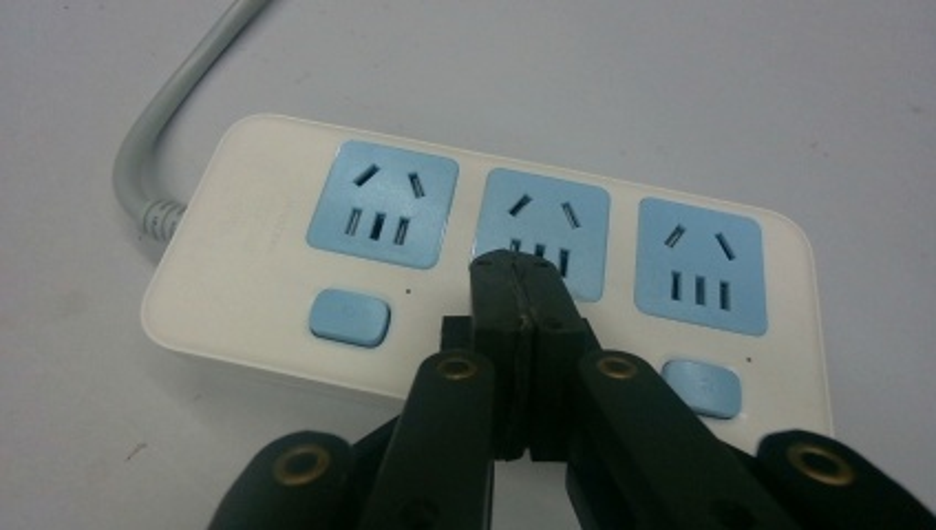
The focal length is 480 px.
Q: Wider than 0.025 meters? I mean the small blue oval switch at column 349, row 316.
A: no
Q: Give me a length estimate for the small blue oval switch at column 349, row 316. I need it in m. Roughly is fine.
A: 0.02 meters
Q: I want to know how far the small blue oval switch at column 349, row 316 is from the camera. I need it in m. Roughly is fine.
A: 0.11 meters
